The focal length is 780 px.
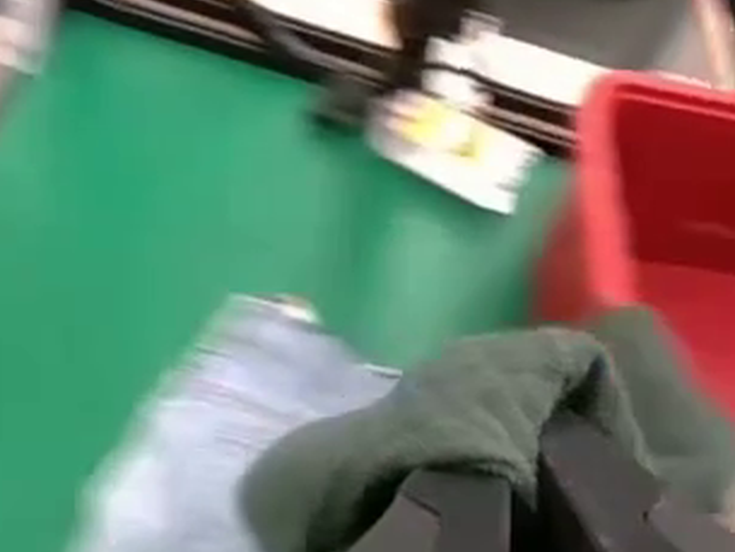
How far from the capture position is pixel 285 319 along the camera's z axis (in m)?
0.60

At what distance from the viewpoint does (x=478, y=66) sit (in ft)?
2.93

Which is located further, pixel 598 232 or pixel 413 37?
pixel 413 37

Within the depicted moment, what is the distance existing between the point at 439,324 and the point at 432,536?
0.65 metres

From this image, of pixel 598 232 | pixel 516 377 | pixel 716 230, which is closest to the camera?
pixel 516 377

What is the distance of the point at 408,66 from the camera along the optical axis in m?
0.83

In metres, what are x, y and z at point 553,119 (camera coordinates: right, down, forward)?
(0.211, -0.177, 0.877)

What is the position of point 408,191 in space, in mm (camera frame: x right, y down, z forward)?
(44, -86, 806)

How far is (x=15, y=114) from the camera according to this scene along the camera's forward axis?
2.497 ft

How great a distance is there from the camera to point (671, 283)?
770mm

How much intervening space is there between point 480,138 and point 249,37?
276 mm

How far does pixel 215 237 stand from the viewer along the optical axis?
0.72 metres

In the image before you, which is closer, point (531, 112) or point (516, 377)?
point (516, 377)

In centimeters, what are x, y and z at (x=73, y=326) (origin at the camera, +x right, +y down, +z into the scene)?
(-23.3, 4.1, 63.8)

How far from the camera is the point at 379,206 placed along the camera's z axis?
0.79 m

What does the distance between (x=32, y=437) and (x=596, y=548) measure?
0.58m

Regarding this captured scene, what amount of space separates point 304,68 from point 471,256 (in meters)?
0.28

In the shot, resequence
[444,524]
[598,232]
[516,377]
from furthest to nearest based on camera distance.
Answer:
[598,232] → [516,377] → [444,524]

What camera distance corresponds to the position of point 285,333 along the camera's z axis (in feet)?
1.95

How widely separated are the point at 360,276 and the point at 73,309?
0.809 ft

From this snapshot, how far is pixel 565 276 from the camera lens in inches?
25.52

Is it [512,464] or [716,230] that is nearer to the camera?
[512,464]

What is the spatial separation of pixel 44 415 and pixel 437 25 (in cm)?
50.1
